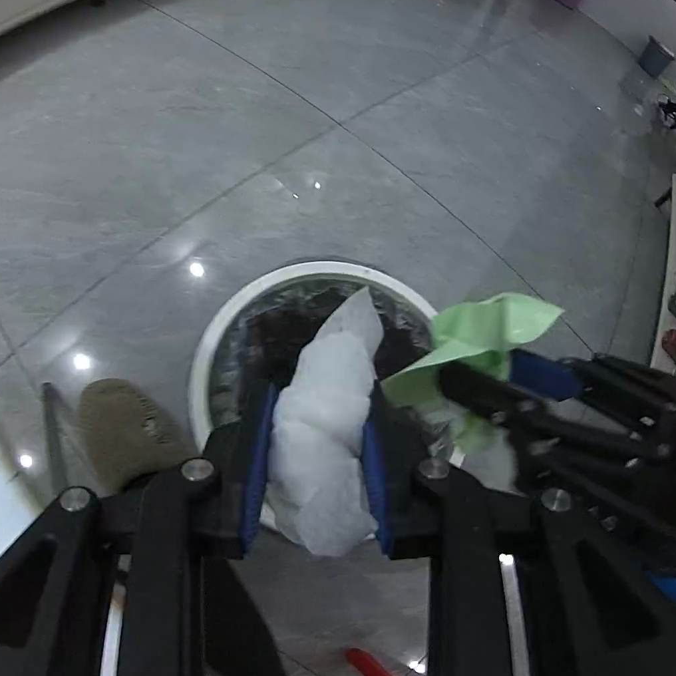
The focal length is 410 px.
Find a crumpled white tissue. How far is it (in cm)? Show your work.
Location: (322, 436)
Edges: (273, 419), (363, 423)
Size in the image = √((363 - 273)² + (423 - 419)²) = 90 px
Real size ≈ 2.3 cm
Depth = focal length × real size / size in the image = 410 × 2.3 / 90 = 10.5 cm
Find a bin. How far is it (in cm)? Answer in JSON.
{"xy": [215, 342], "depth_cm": 32.5}
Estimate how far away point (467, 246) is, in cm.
77.4
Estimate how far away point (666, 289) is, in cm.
68.7
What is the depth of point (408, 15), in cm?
127.4
